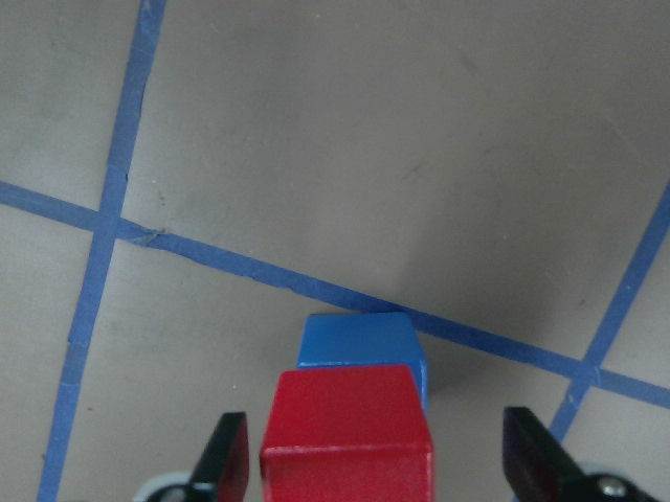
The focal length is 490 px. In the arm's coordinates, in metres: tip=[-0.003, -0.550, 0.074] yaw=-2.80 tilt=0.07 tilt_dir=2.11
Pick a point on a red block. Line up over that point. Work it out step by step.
Red block: pixel (348, 439)
Spot straight below the gripper: (372, 426)
Gap right in the picture ≈ -0.009 m
Gap up in the picture ≈ 0.007 m (measured in the arm's xy plane; from this camera angle, the point appears below the landing spot)
Picture right, in the arm's axes = (cos(yaw), sin(yaw)) = (cos(-2.80), sin(-2.80)) = (-0.942, -0.335)
Picture up, in the arm's axes = (-sin(yaw), cos(yaw)) = (0.335, -0.942)
Move = gap right * picture right + gap up * picture up = -0.009 * (-0.942, -0.335) + 0.007 * (0.335, -0.942) = (0.011, -0.004) m
Goal = tip + move = (-0.003, -0.550) + (0.011, -0.004) = (0.008, -0.554) m
Length of the move = sqrt(0.011^2 + (-0.004)^2) = 0.012 m
Lined up before moving (within 0.02 m)? 0.012 < 0.02, so yes
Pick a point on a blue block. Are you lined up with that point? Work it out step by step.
Blue block: pixel (359, 339)
Spot straight below the gripper: (372, 426)
Gap right in the picture ≈ -0.001 m
Gap up in the picture ≈ 0.014 m
Picture right, in the arm's axes = (cos(yaw), sin(yaw)) = (cos(-2.80), sin(-2.80)) = (-0.942, -0.335)
Picture up, in the arm's axes = (-sin(yaw), cos(yaw)) = (0.335, -0.942)
Move = gap right * picture right + gap up * picture up = -0.001 * (-0.942, -0.335) + 0.014 * (0.335, -0.942) = (0.006, -0.013) m
Goal = tip + move = (-0.003, -0.550) + (0.006, -0.013) = (0.003, -0.563) m
Length of the move = sqrt(0.006^2 + (-0.013)^2) = 0.014 m
Lined up (within 0.02 m)? 0.014 < 0.02, so yes
